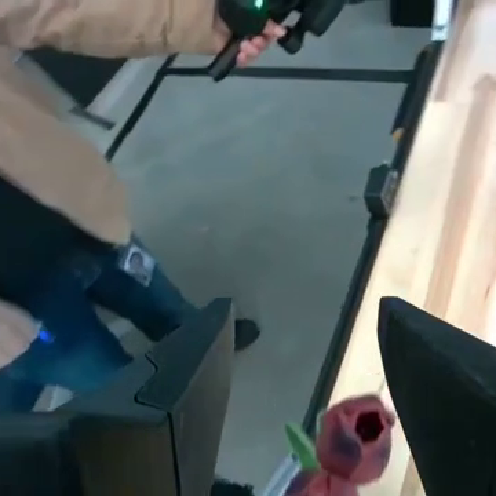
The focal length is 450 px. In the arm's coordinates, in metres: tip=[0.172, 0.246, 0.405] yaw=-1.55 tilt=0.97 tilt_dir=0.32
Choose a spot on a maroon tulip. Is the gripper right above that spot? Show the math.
Maroon tulip: at (357, 420)
Spot straight below the gripper: (453, 469)
Error right in the image ≈ -0.017 m
Error up in the image ≈ -0.006 m, ignoring height (the point only appears above the landing spot because of the viewpoint)
Image right, in the arm's axes = (cos(yaw), sin(yaw)) = (cos(-1.55), sin(-1.55)) = (0.021, -1.000)
Image up, in the arm's axes = (-sin(yaw), cos(yaw)) = (1.000, 0.021)
Move = error right * image right + error up * image up = -0.017 * (0.021, -1.000) + (-0.006) * (1.000, 0.021) = (-0.006, 0.017) m
New position = tip + move = (0.172, 0.246) + (-0.006, 0.017) = (0.166, 0.263) m
Distance to move = sqrt((-0.006)^2 + 0.017^2) = 0.018 m
Lined up (within 0.02 m)? 0.018 < 0.02, so yes
